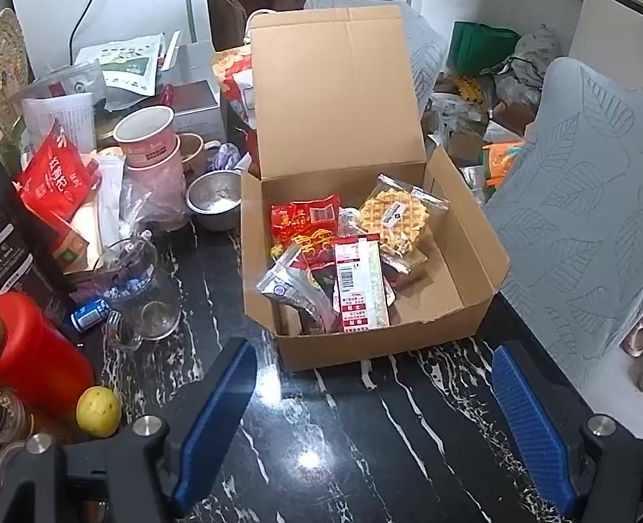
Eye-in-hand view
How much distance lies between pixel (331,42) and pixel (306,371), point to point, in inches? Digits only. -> 17.3
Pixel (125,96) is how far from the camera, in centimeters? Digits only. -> 61.5
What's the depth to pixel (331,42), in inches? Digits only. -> 20.2
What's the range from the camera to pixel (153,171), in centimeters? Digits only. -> 48.6
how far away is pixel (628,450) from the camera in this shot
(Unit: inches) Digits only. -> 2.3
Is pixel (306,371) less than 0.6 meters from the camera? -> Yes.
